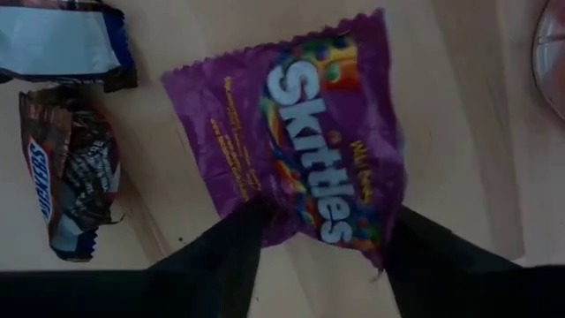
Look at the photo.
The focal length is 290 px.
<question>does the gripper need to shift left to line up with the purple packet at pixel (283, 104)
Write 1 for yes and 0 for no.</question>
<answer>1</answer>
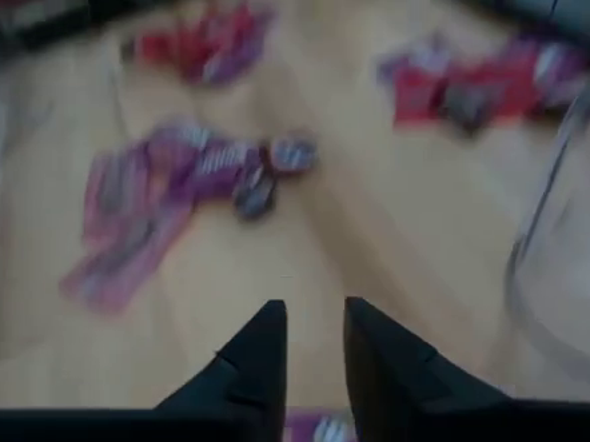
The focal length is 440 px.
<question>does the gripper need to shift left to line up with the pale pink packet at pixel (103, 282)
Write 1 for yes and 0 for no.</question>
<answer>1</answer>
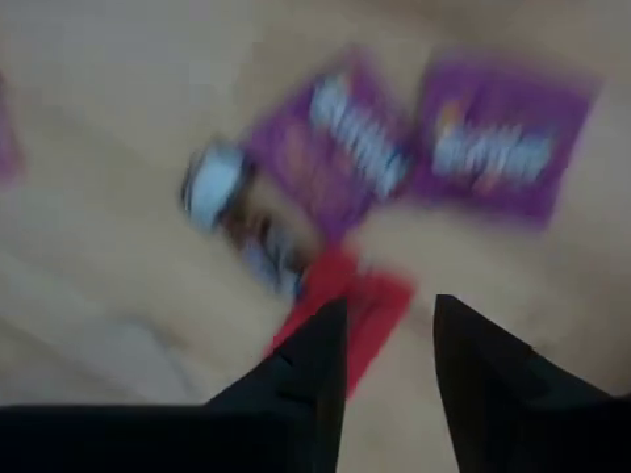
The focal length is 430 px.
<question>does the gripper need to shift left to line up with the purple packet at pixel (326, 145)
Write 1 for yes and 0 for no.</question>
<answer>1</answer>
